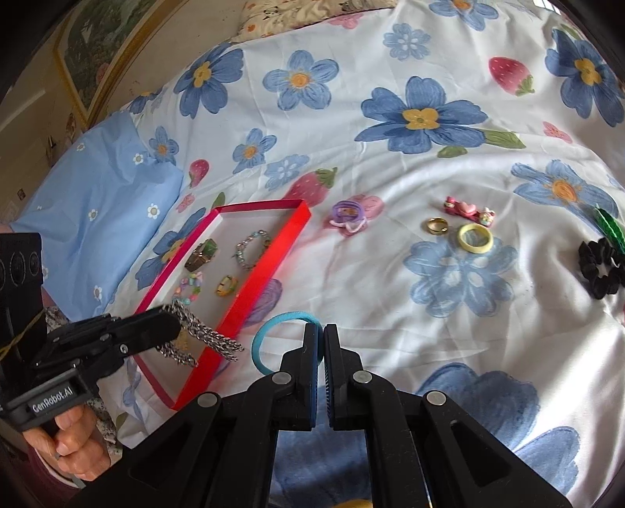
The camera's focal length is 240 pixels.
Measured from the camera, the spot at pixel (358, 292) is 9 inches away.
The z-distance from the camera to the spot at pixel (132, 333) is 4 inches.
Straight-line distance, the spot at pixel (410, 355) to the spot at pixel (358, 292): 3 inches.
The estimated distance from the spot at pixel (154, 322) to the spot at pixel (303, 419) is 4 inches.
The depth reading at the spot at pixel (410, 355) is 6 inches.
